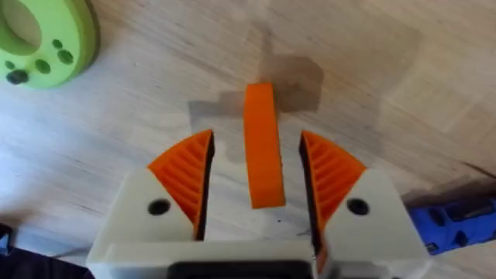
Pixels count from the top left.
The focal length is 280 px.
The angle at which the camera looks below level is 56°.
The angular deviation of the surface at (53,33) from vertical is 89°.
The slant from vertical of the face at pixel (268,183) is 45°.
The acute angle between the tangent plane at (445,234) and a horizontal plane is 25°.
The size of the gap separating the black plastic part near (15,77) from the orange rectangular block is 146 millimeters.
